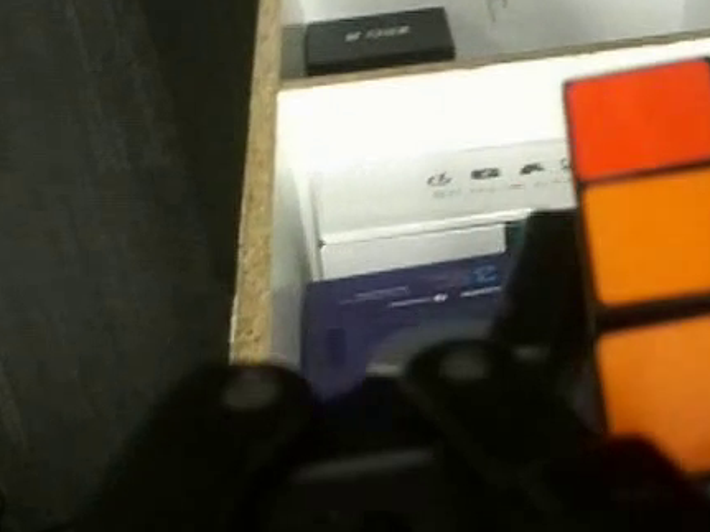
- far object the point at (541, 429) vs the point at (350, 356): The point at (350, 356)
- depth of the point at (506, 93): 53 cm
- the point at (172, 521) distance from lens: 10 cm
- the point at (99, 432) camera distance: 153 cm
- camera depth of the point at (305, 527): 12 cm
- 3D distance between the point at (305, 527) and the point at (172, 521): 2 cm
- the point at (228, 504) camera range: 10 cm
